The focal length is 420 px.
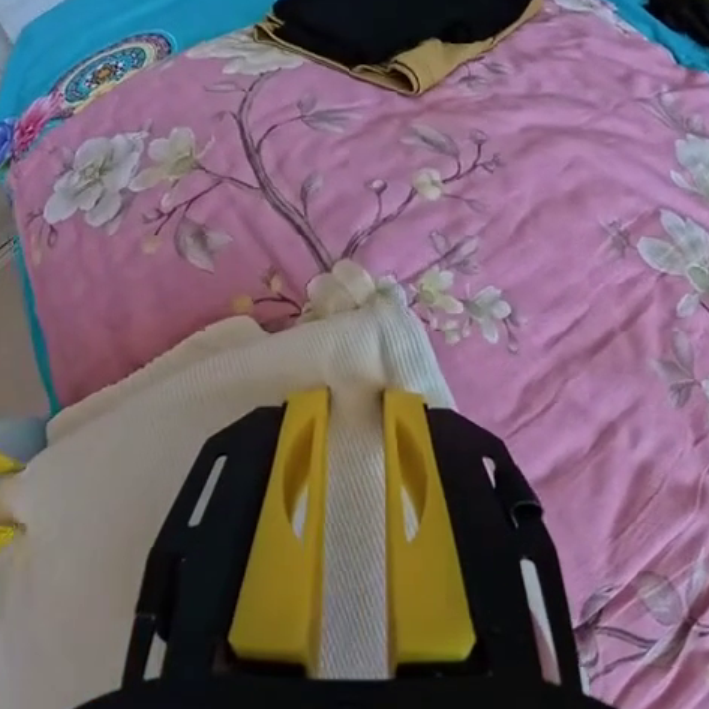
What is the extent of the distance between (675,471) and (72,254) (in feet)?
1.420

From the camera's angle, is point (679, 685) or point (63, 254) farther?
point (63, 254)

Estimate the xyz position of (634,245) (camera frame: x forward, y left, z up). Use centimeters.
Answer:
(25.1, -19.5, 8.0)

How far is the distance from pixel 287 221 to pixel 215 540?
0.724ft

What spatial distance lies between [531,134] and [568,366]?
0.184 meters

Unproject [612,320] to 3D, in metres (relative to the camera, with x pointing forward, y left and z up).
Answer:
(0.234, -0.161, 0.024)

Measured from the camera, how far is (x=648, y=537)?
0.184m

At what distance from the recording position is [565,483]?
199 millimetres

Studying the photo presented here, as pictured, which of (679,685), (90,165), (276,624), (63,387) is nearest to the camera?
(276,624)

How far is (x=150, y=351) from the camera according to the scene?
0.780ft

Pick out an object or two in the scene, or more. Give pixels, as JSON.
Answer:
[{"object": "folded black garment", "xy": [400, 8]}]

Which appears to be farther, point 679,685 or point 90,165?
point 90,165

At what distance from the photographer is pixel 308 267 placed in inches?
9.63

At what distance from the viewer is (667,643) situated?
159mm

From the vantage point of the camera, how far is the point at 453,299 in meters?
0.232

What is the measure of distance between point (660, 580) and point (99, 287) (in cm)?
39.6

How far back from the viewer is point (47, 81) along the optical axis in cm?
39.2

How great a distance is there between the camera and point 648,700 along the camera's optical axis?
147 millimetres
